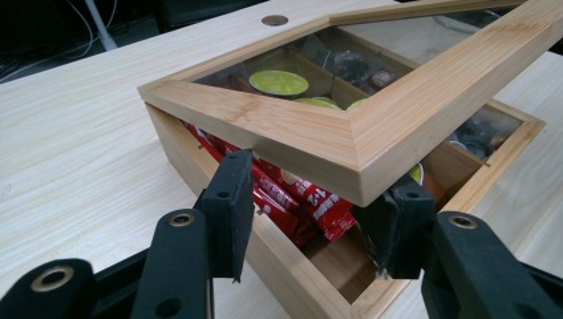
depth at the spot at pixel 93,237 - 239 mm
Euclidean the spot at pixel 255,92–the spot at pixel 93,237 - 182 mm
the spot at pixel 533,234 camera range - 239 mm
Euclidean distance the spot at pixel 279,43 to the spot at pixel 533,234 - 286 mm
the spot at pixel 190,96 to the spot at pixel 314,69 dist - 131 mm
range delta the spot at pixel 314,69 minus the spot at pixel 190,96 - 85 mm
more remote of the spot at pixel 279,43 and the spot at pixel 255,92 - The spot at pixel 279,43
